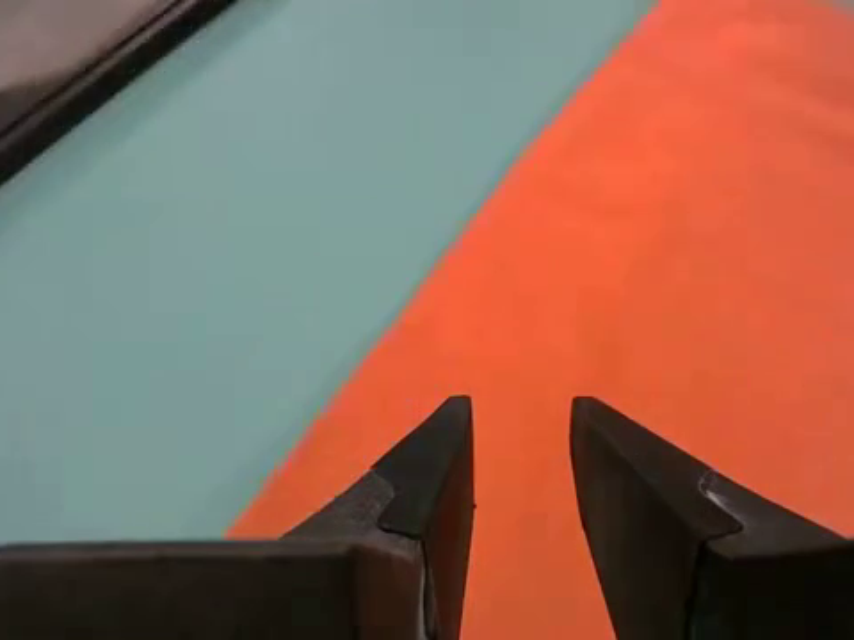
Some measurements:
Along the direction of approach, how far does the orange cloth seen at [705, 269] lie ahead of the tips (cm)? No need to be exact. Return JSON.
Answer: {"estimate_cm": 21}
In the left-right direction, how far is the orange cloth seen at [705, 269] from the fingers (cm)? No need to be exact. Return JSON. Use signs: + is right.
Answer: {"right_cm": 12}
